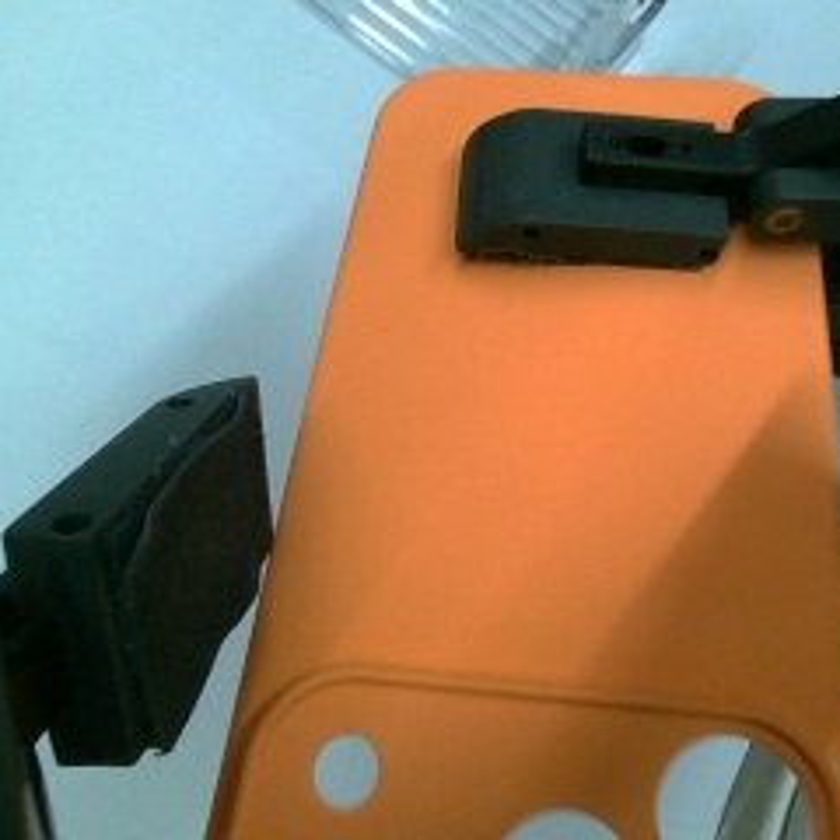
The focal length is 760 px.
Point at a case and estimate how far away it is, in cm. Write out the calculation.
Pixel: (558, 456)
Opposite edges: (299, 456), (838, 456)
Size in the image = 838 - 299 = 539 px
Actual size ~ 7.1 cm
Depth = focal length * actual size / size in the image = 760 * 7.1 / 539 = 10.0 cm
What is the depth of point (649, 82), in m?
0.13
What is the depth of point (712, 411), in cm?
10.4
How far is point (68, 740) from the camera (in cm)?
7.1
